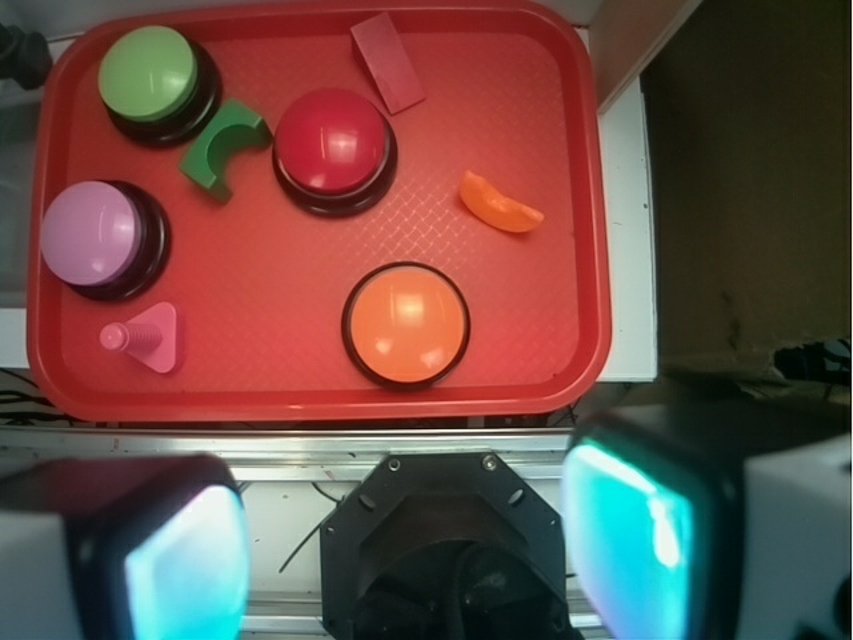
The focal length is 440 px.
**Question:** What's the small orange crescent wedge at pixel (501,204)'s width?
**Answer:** Roughly 2.4 centimeters.

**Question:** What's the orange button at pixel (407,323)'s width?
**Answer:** Roughly 8.2 centimeters.

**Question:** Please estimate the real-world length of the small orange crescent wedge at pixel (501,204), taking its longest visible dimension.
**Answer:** Roughly 6.0 centimeters.

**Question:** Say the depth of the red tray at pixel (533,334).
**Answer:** Roughly 31.7 centimeters.

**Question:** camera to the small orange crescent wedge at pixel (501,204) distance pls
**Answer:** Roughly 30.0 centimeters.

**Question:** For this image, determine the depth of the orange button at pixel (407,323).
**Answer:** Roughly 28.0 centimeters.

